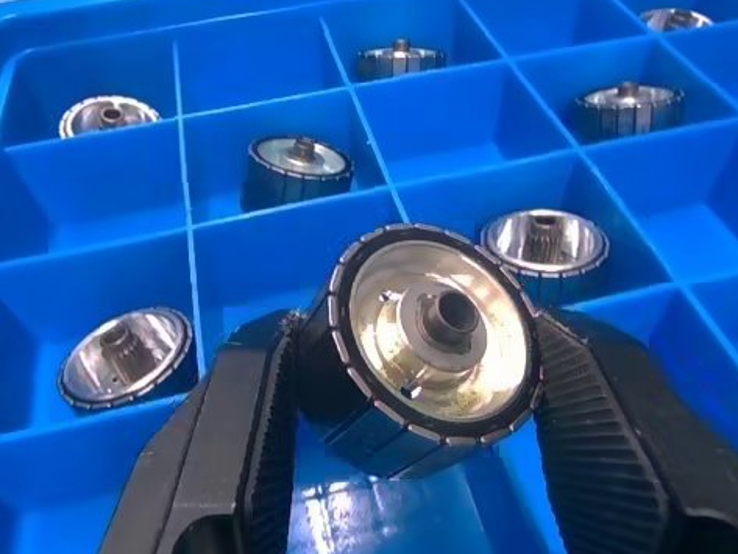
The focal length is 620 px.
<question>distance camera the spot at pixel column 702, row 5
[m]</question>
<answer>0.225 m</answer>
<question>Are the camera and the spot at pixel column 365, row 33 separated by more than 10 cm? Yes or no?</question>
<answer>yes</answer>
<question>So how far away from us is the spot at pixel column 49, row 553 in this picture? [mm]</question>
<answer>124 mm</answer>
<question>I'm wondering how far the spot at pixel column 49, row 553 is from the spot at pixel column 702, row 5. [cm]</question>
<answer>26.2 cm</answer>
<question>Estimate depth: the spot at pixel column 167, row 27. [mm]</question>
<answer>185 mm</answer>
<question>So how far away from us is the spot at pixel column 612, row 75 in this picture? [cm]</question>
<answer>20.0 cm</answer>
